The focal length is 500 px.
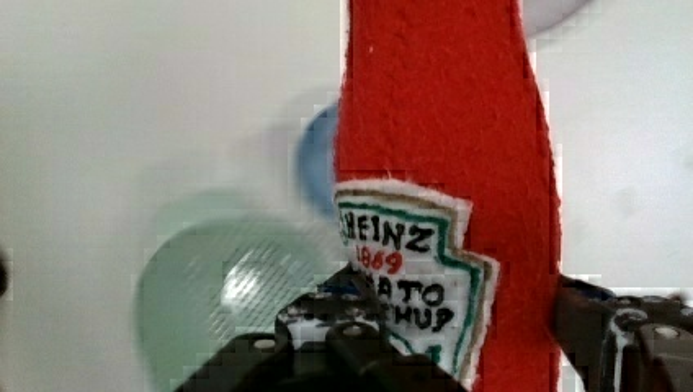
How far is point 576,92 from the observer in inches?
18.40

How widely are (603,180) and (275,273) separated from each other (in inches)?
12.04

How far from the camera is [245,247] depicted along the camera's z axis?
0.42 meters

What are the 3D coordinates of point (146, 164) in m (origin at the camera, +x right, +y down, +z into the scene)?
(-0.176, -0.022, 0.427)

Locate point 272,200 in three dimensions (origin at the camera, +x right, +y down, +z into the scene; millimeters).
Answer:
(-71, 9, 429)

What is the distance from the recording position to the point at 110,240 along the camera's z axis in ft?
1.38

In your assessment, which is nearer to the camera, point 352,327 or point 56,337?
point 352,327

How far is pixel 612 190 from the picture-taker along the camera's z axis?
1.505 feet

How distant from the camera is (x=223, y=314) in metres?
0.42

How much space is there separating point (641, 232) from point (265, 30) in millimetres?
384

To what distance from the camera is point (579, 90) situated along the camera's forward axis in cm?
46.8

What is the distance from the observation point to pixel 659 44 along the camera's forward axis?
0.48 meters

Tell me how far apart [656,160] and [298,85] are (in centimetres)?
33.4

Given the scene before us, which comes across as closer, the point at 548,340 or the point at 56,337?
the point at 548,340

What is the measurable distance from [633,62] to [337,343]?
1.571 feet

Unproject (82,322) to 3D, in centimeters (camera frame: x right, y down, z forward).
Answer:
(-22.3, 10.9, 41.4)

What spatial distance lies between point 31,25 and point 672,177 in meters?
0.59

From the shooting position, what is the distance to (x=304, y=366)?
0.346ft

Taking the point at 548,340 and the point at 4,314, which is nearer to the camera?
the point at 548,340

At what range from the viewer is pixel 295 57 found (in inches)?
17.80
